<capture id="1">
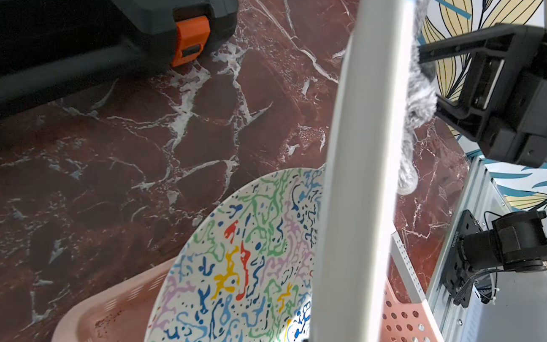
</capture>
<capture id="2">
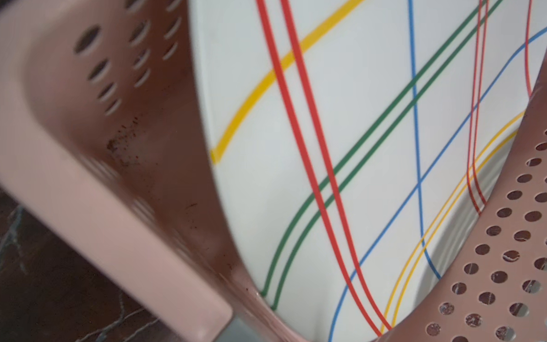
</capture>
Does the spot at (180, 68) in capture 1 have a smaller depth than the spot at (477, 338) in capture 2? No
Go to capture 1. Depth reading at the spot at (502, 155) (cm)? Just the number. 15.4
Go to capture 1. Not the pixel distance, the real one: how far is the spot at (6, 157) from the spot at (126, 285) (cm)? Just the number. 15.5
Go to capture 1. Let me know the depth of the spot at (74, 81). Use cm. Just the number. 25.3
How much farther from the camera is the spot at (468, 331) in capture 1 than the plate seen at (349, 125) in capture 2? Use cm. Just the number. 33.0
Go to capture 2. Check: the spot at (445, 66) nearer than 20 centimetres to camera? Yes
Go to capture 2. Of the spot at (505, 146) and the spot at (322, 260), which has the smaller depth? spot at (322, 260)
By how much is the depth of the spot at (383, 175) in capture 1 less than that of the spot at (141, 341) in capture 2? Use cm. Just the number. 7.2
